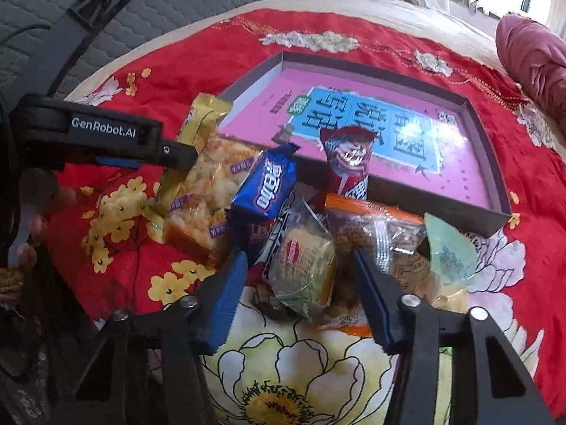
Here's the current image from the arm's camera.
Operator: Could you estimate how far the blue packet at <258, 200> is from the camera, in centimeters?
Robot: Somewhere near 13.0 cm.
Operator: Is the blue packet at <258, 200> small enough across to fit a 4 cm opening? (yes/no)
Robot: Yes.
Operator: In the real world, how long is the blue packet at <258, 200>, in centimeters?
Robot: I'd put the blue packet at <258, 200> at 7.0 cm.
